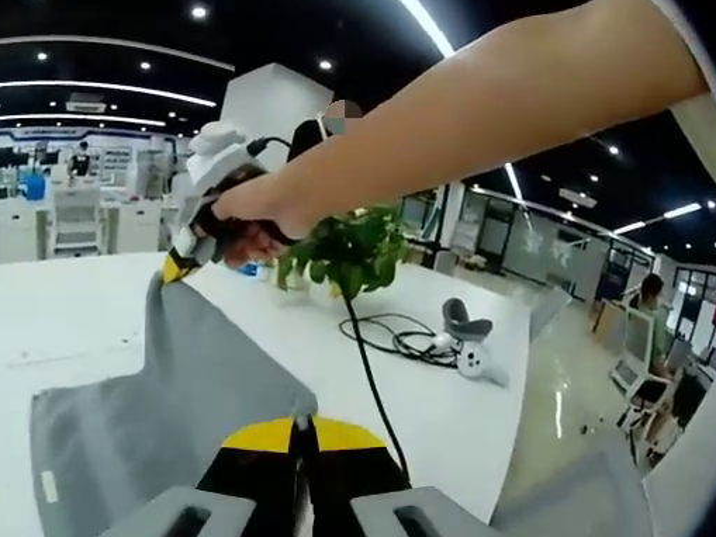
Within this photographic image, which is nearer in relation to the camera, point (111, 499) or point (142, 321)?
point (111, 499)

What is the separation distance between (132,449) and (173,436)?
0.05 m

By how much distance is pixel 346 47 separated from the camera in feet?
9.08

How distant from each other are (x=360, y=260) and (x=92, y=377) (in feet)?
2.02

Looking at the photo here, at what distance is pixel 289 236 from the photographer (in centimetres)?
30.0

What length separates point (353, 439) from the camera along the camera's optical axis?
89 millimetres

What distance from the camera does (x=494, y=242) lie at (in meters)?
6.12

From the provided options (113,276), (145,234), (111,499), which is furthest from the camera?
(145,234)

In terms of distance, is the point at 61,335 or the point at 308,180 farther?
the point at 61,335

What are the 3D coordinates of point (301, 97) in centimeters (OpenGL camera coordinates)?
(-63.5, 216.7, -328.9)

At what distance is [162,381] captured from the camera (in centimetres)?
30.3

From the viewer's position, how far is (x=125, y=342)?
39.1 centimetres

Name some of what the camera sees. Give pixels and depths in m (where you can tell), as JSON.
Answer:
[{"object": "white controller", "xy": [473, 360], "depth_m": 0.602}, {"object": "grey towel", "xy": [156, 398], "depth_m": 0.290}, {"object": "potted plant", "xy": [346, 243], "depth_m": 0.729}, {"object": "black cable", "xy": [417, 340]}]

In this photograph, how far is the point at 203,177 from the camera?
26.8 cm

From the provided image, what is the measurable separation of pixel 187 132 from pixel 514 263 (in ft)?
24.89

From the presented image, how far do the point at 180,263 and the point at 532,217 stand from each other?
673.7 centimetres

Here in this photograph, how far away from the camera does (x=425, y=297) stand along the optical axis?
1.19m

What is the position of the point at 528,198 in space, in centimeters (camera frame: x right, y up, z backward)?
(371.8, 151.6, -559.0)
